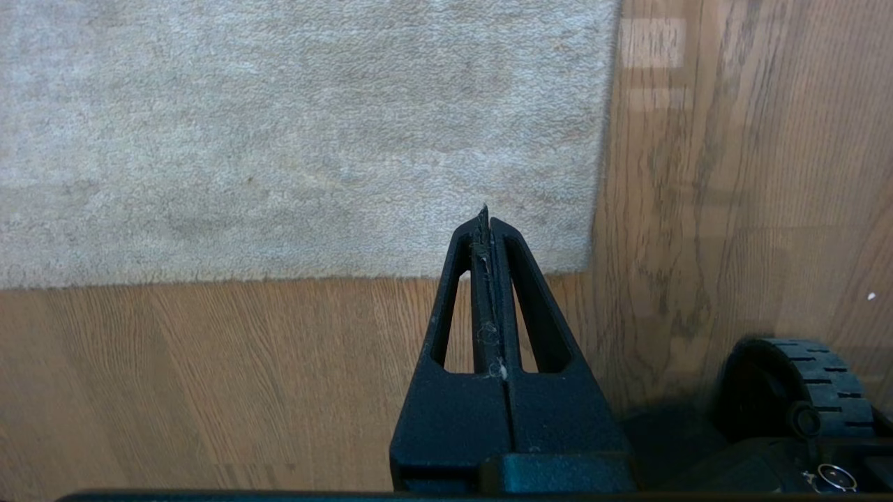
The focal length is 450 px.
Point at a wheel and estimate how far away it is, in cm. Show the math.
Position in the image: (785, 371)
Opposite edges: (719, 390), (861, 385)
Apparent size = √((861 - 719)² + (390 - 385)²) = 142 px
Physical size ≈ 14.3 cm
Distance from the camera = focal length · physical size / apparent size = 450 · 14.3 / 142 = 45.3 cm
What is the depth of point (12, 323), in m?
0.554
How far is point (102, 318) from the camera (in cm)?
54.1
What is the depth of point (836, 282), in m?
0.484
